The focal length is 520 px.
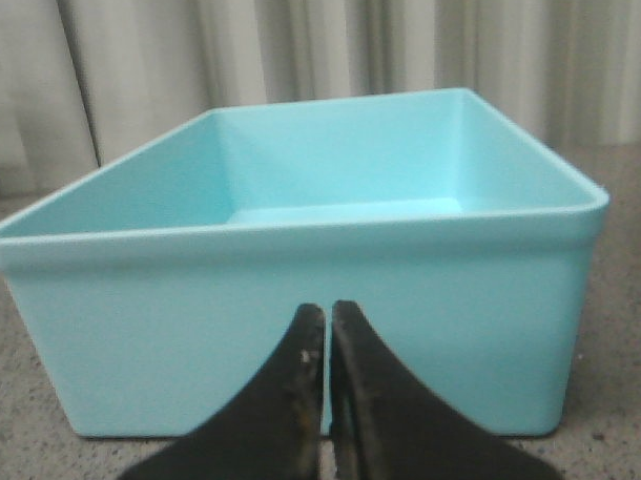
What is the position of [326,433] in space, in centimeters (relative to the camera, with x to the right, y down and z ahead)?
(0.1, 3.8, 10.4)

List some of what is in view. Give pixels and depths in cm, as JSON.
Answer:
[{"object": "blue box", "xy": [146, 333], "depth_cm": 21.9}]

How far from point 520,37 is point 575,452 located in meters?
0.506

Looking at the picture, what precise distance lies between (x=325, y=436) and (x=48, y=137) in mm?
658

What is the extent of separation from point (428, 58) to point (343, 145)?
0.682 ft

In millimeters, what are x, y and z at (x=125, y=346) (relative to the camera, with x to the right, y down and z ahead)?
(-82, 45, 223)

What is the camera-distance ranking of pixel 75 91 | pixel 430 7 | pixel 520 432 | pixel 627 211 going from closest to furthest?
pixel 520 432 < pixel 627 211 < pixel 430 7 < pixel 75 91

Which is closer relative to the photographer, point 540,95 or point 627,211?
point 627,211

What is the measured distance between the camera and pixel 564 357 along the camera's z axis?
0.209m

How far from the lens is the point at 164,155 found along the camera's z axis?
1.173 feet

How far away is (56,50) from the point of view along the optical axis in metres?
0.602

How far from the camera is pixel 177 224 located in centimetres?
36.7

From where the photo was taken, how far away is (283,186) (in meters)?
0.496

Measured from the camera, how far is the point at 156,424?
0.243m

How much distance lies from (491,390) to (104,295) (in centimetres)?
16.3

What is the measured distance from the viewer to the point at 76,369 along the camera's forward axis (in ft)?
0.755

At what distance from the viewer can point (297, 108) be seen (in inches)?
18.38

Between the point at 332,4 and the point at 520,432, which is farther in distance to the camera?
the point at 332,4
